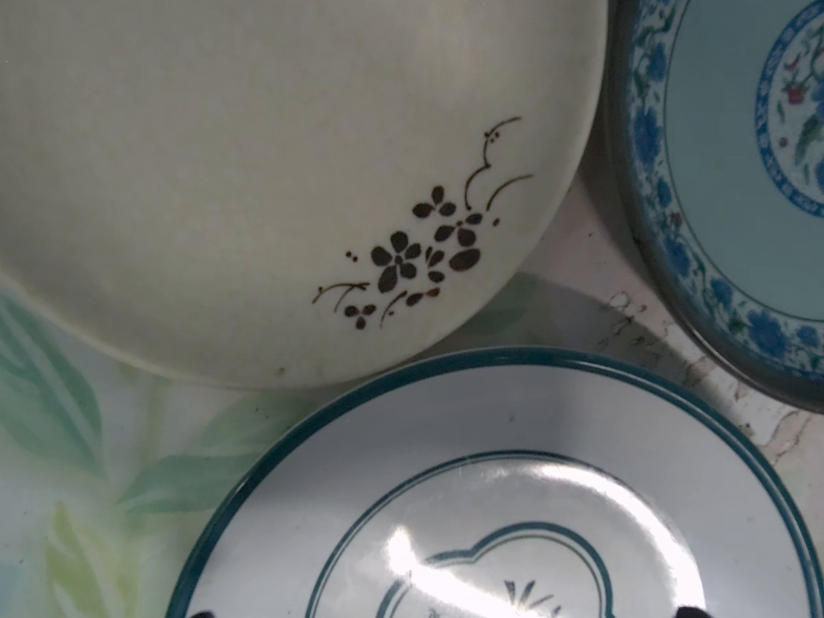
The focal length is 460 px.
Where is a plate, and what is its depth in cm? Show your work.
Location: (444, 570)
Opposite edges: (197, 542), (809, 542)
Apparent size = 809 − 197 = 612 px
Real size ≈ 17.2 cm
Depth = focal length × real size / apparent size = 460 × 17.2 / 612 = 12.9 cm
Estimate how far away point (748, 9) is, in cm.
12.0
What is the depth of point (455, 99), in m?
0.116
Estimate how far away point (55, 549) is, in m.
0.125
